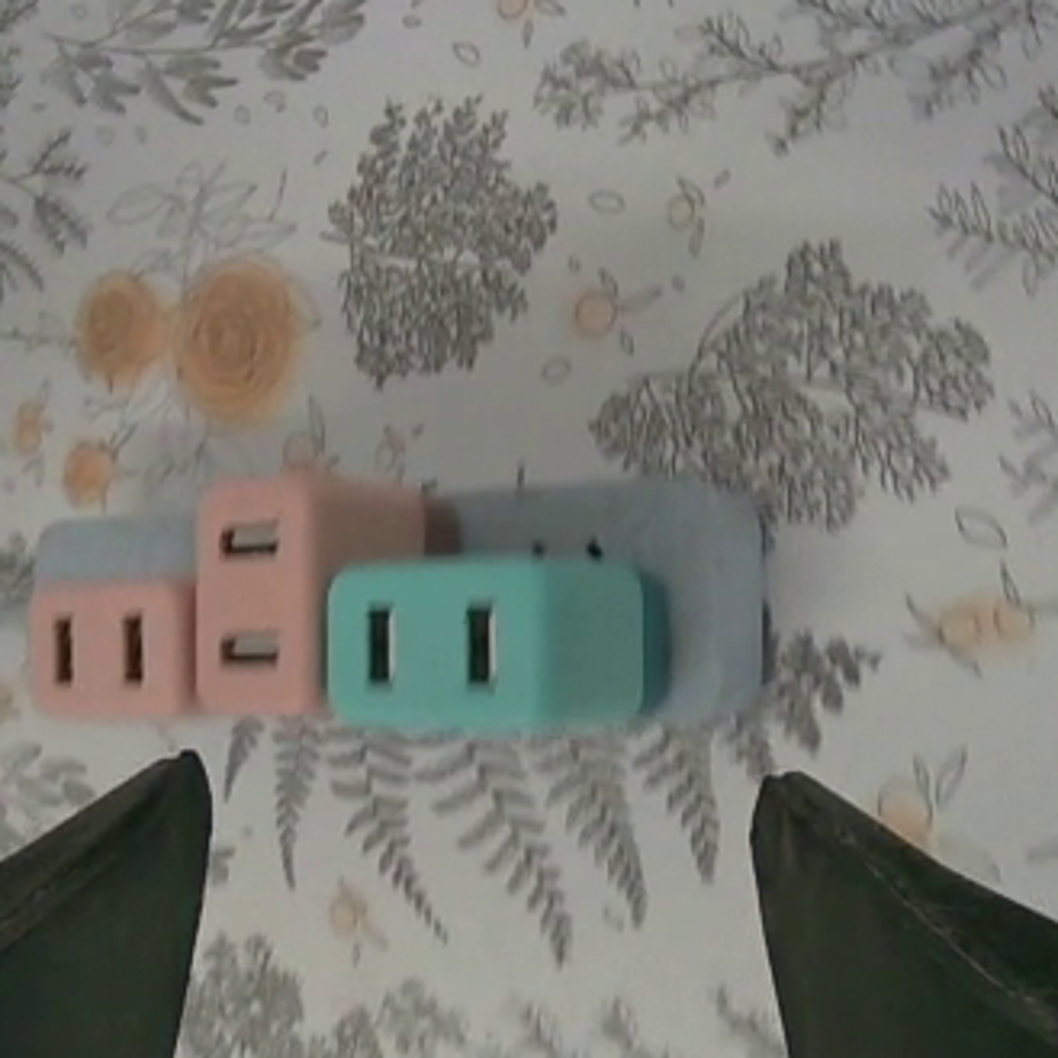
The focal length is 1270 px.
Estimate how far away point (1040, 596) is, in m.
0.21
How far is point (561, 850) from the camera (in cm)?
26.2
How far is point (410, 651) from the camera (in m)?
0.19
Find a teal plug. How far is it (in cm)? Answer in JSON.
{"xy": [471, 644], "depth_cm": 18.8}
